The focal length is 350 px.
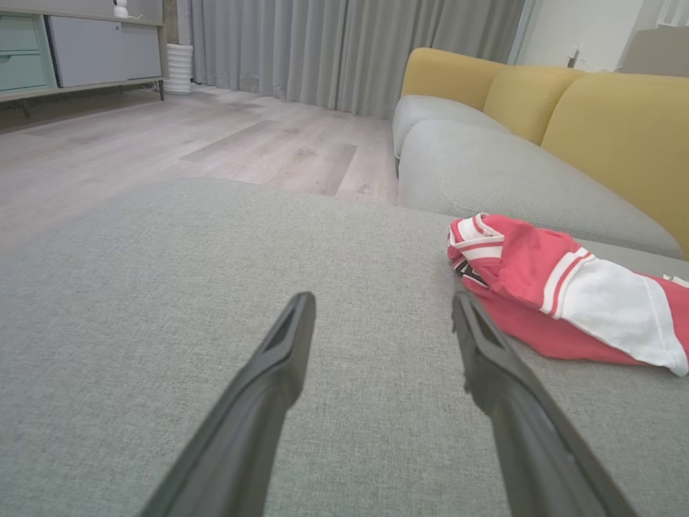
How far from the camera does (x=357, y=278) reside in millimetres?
304

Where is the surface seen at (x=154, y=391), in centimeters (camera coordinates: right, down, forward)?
(-10.6, 7.5, 20.3)

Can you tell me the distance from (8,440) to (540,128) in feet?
6.299

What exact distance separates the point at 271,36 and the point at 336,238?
377.9 cm

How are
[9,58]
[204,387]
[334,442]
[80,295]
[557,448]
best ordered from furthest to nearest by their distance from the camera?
[9,58]
[80,295]
[204,387]
[334,442]
[557,448]

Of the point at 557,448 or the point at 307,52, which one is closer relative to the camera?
the point at 557,448

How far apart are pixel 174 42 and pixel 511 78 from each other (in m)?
2.617

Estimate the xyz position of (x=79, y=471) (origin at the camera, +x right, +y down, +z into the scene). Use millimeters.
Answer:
(-125, 101, 168)

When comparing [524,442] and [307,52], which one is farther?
[307,52]

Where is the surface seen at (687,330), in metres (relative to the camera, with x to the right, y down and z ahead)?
(0.287, 0.060, 0.254)

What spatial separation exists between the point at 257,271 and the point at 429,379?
16.7 cm

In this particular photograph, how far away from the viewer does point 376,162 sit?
211.1 centimetres

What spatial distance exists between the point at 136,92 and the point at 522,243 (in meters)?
3.366

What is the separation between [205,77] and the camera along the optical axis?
370.0cm

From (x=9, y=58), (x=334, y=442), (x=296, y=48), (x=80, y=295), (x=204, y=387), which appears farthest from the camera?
(x=296, y=48)

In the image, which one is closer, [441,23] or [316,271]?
[316,271]

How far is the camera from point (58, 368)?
211 millimetres

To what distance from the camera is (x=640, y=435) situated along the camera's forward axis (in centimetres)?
19.6

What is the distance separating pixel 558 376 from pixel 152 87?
3492 millimetres

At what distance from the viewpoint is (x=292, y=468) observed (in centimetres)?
17.5

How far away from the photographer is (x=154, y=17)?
284.4 centimetres

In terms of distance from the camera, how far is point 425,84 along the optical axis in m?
2.650

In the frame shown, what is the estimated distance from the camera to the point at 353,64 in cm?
344.6
